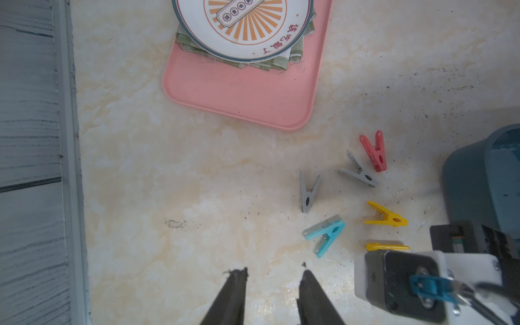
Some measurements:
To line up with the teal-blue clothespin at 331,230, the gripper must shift right.
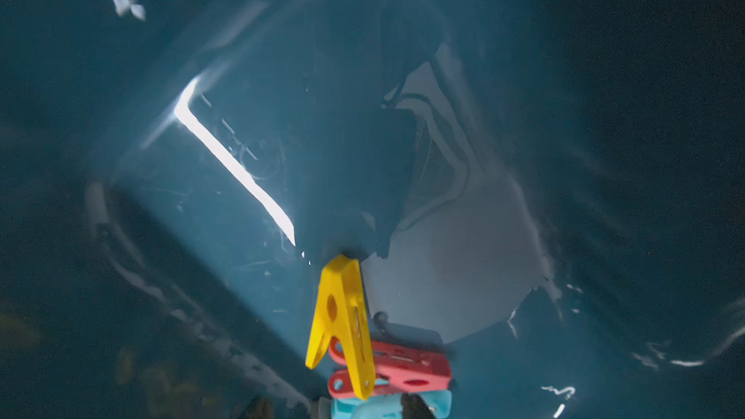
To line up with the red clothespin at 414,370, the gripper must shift right.
